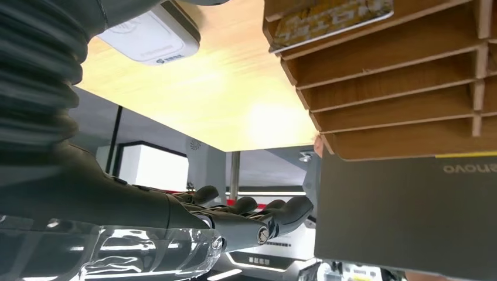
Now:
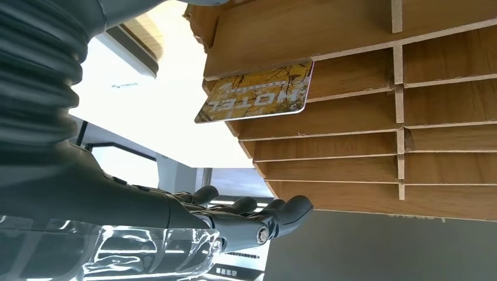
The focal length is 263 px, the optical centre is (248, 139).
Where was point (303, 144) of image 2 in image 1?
[363, 86]
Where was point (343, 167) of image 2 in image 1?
[407, 107]
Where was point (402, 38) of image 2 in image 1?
out of view
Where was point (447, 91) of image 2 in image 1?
out of view
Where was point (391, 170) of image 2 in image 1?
[464, 103]
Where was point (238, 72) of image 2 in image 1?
[303, 4]
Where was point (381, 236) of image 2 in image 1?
[439, 193]
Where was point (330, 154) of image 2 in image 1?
[395, 91]
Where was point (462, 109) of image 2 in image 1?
out of view
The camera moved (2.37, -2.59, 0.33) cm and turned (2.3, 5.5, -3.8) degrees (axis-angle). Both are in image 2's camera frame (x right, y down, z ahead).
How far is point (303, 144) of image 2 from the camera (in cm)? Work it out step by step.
Same point in image 1: (363, 86)
Lens distortion: small
Corrected for the turn = (363, 86) rotated by (-2.3, -5.5, 3.8) degrees = (336, 105)
Shift in y = 105 - 144 = -39 px
Pixels from centre = 105 - 139 = -34 px
Depth = (focal length × move down - pixels from centre × move ahead) / shift = (263 × (-2.59) - (-34) × 0.33) / (-39) = (-681.17 - (-11.22)) / (-39) = -669.95 / (-39) = 17.2 cm
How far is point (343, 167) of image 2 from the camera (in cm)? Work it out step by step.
Same point in image 1: (407, 107)
Lens distortion: small
Corrected for the turn = (407, 107) rotated by (-2.3, -5.5, 3.8) degrees = (375, 128)
Shift in y = 128 - 167 = -39 px
Pixels from centre = 128 - 139 = -11 px
Depth = (focal length × move down - pixels from centre × move ahead) / shift = (263 × (-2.59) - (-11) × 0.33) / (-39) = (-681.17 - (-3.63)) / (-39) = -677.54 / (-39) = 17.4 cm
